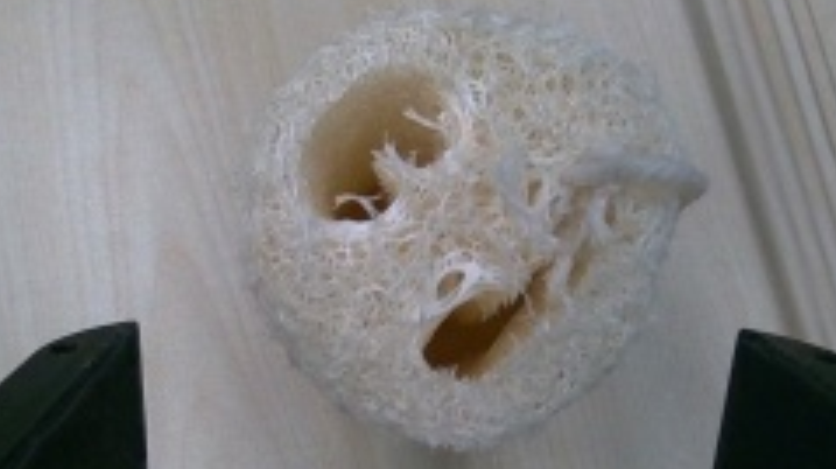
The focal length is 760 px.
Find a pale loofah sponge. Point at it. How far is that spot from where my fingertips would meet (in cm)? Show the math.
Where the fingertips would meet: at (415, 352), depth ~ 11.2 cm
Pale loofah sponge: at (477, 183), depth ~ 10.2 cm
Ahead = object depth - fingertip depth = 10.2 - 11.2 = -1.0 cm
Right of the fingertips ~ 0.8 cm
Down from the fingertips ~ -2.3 cm
Straight-line distance = sqrt(ahead**2 + right**2 + down**2) = sqrt((-1.0)**2 + 0.8**2 + (-2.3)**2) = 2.6 cm
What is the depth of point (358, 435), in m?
0.178
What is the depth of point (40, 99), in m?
0.193
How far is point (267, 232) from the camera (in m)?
0.108
